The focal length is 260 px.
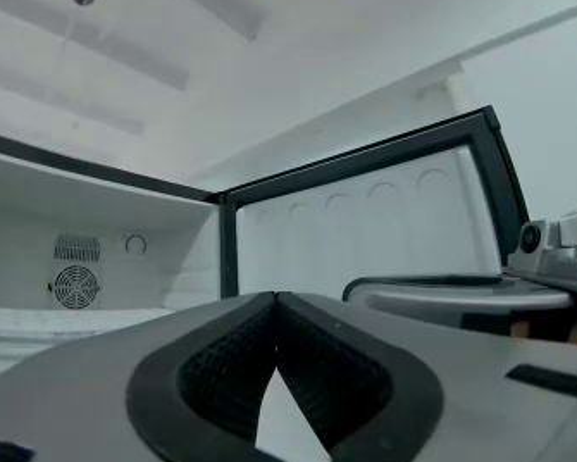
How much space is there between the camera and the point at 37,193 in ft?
1.100

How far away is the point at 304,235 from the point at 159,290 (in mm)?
445

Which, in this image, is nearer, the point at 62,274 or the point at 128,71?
the point at 62,274

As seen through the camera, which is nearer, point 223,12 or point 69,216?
point 69,216

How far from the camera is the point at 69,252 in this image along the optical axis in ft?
1.557

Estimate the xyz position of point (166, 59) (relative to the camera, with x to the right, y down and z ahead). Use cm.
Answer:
(-173.5, -234.5, 288.6)

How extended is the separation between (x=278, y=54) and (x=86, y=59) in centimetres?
269.5

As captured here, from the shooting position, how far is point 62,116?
10.938 feet

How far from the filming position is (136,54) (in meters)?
2.658

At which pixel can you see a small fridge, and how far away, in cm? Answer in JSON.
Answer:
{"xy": [68, 264], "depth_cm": 47.1}

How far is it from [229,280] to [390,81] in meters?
2.396

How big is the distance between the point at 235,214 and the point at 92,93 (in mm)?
4473

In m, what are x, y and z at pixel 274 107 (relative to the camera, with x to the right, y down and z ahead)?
(-0.150, -1.399, 2.730)

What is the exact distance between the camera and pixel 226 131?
10.304 ft

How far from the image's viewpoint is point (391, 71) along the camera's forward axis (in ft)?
6.624

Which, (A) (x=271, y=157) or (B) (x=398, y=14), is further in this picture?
(A) (x=271, y=157)

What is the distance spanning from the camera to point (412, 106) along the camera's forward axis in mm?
2300

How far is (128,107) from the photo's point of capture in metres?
3.612
